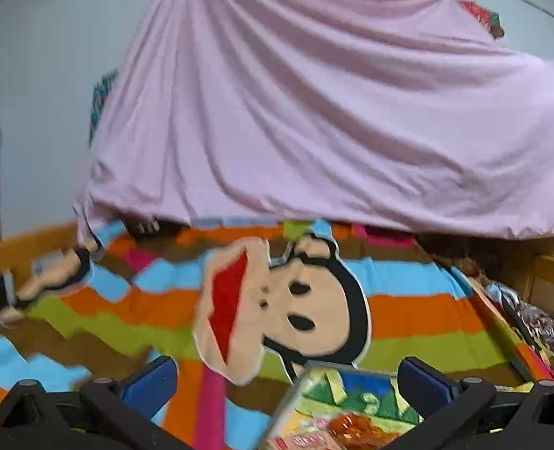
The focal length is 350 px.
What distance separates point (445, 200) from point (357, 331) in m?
0.368

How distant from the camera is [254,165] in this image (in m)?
0.819

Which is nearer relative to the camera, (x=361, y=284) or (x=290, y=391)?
(x=290, y=391)

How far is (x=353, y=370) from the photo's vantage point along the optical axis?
0.441 metres

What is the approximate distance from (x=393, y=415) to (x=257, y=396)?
0.180 meters

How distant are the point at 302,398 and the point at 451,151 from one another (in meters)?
0.584

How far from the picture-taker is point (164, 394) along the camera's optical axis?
0.368 feet

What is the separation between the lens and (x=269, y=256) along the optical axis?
2.097 ft

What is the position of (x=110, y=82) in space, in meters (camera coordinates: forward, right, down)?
(1.028, -0.570, -0.510)

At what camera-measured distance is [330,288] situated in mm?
592

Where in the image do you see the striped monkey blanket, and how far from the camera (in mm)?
(308, 306), 559 mm

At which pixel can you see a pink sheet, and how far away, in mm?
[355, 124], 754 mm

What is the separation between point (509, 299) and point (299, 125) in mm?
633

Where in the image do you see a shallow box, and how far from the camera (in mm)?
[331,383], 439 mm

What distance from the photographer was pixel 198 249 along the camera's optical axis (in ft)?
2.183

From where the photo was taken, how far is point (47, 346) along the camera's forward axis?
1.148ft

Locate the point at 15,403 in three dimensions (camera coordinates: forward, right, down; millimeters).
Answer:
(64, -72, 45)

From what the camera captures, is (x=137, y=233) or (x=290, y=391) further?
(x=137, y=233)

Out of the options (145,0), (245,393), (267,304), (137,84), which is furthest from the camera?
(145,0)

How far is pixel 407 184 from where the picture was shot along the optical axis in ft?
2.340

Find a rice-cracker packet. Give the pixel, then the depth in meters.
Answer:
(303, 441), 0.295 meters

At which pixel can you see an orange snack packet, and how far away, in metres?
(362, 427), 0.318 metres
